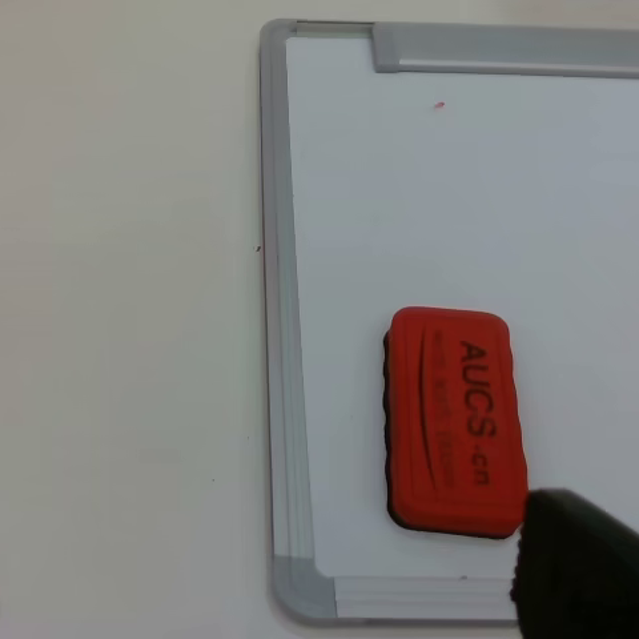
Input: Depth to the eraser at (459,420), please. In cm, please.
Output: 37.3
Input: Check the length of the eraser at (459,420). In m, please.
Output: 0.110
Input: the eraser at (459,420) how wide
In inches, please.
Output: 2.4
